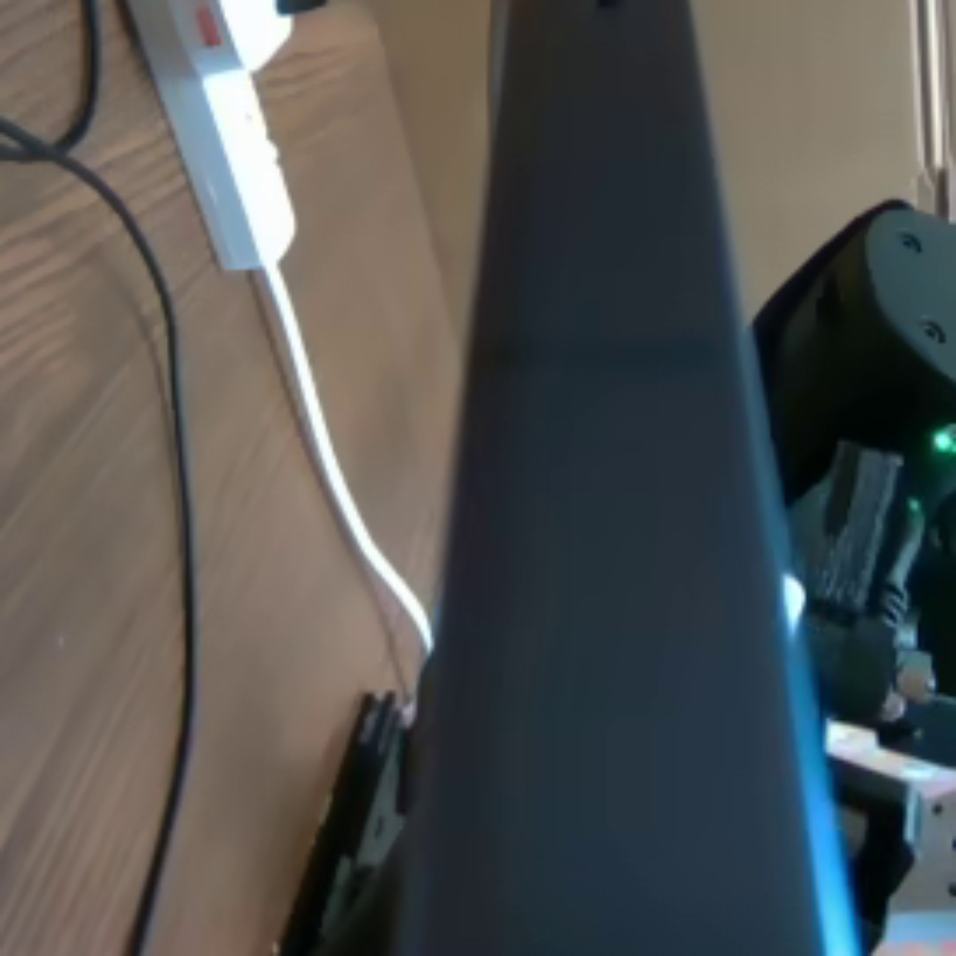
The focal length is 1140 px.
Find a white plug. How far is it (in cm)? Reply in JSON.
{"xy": [201, 1], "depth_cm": 50.9}
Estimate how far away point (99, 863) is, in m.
0.42
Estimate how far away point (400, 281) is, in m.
0.88
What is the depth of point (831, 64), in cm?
91.5
